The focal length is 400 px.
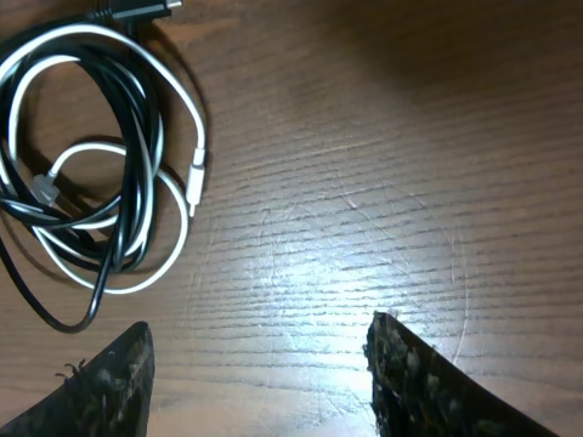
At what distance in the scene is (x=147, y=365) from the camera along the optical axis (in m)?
0.087

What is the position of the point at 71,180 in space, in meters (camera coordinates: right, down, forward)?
(-0.112, -0.019, 0.189)

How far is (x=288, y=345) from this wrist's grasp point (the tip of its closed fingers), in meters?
0.106

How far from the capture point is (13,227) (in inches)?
8.11

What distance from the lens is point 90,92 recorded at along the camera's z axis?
0.171m

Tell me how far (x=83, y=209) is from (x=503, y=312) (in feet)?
0.655

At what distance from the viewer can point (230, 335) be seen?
201 mm

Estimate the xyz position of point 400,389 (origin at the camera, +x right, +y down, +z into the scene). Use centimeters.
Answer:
(1.9, 3.0, 7.0)

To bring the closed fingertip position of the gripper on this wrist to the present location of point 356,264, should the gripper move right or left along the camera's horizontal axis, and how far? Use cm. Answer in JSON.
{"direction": "right", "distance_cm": 3.7}

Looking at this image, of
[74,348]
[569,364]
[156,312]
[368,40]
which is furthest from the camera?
[74,348]

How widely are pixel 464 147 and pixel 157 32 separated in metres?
0.130

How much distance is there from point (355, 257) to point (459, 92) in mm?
75

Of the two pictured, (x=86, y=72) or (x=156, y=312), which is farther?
(x=156, y=312)

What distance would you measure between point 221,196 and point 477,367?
0.445 feet

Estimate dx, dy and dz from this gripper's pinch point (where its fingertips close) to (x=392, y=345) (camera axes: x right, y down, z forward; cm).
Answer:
(3.0, -0.9, -1.3)

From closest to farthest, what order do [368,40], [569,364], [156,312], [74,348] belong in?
[368,40]
[569,364]
[156,312]
[74,348]

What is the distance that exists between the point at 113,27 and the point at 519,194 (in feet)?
0.567

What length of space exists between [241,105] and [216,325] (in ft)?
0.365

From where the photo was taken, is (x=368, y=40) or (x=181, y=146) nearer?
(x=368, y=40)

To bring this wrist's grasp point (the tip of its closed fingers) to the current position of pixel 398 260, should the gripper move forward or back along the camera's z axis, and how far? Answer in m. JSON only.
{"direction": "forward", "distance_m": 0.076}

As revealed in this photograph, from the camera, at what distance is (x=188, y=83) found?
0.162 m

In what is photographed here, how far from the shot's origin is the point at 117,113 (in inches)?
6.20

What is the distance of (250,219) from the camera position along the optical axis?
177mm

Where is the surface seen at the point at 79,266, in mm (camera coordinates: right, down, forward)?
(-115, 26, 203)

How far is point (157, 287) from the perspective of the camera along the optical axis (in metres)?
0.200

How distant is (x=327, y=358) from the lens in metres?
0.194

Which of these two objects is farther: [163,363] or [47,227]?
[163,363]
